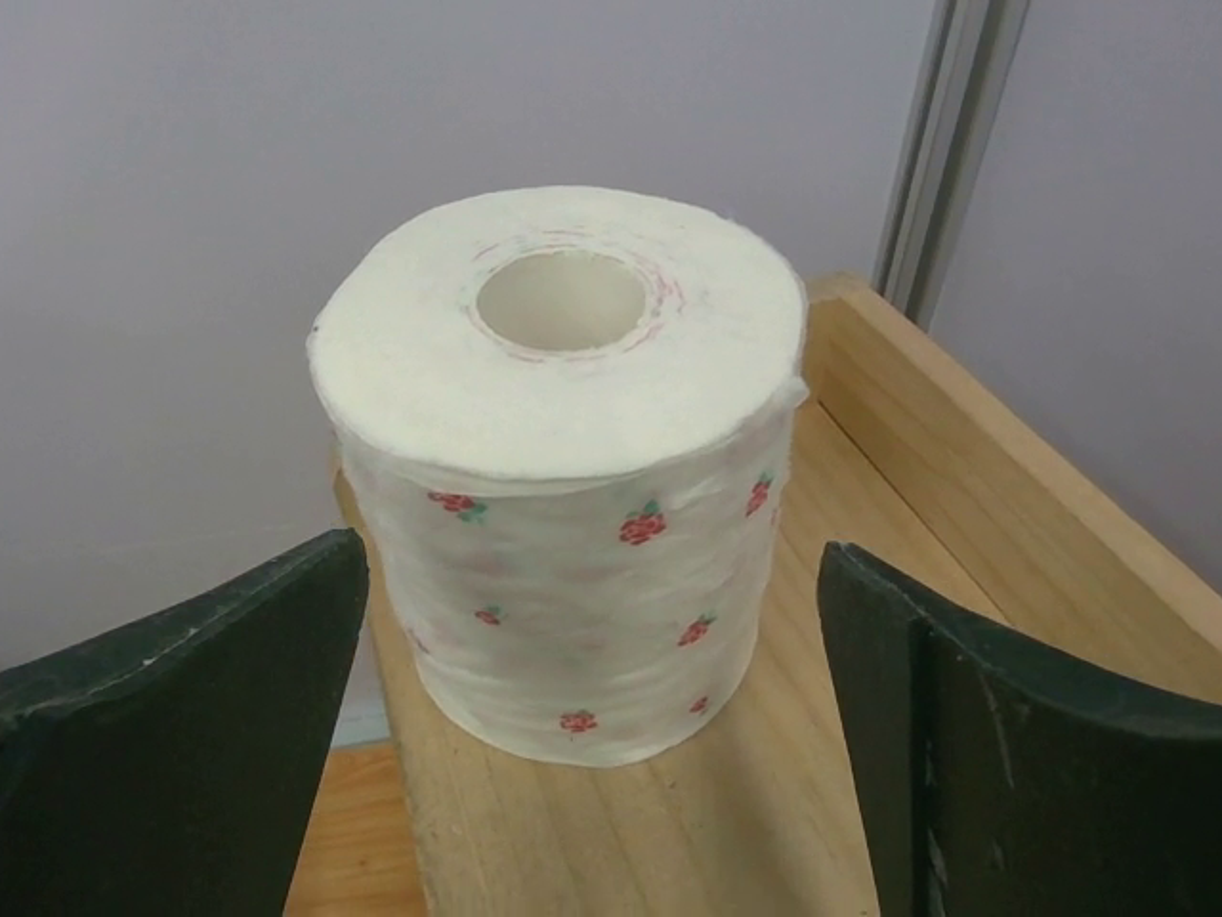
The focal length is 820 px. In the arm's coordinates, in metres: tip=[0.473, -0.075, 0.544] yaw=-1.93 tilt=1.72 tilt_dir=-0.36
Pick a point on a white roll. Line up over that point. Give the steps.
White roll: at (598, 402)
Where the gripper would land: (604, 803)
Offset right in the image: about 0.002 m
Offset up in the image: about 0.023 m
Image right, in the arm's axes = (cos(yaw), sin(yaw)) = (cos(-1.93), sin(-1.93)) = (-0.352, -0.936)
Image up, in the arm's axes = (-sin(yaw), cos(yaw)) = (0.936, -0.352)
Move = offset right * image right + offset up * image up = 0.002 * (-0.352, -0.936) + 0.023 * (0.936, -0.352) = (0.021, -0.010) m
New position = tip + move = (0.473, -0.075) + (0.021, -0.010) = (0.494, -0.085) m
Length of the move = sqrt(0.021^2 + (-0.010)^2) = 0.023 m
Lined up to begin with (within 0.02 m)? 0.023 >= 0.02, so no
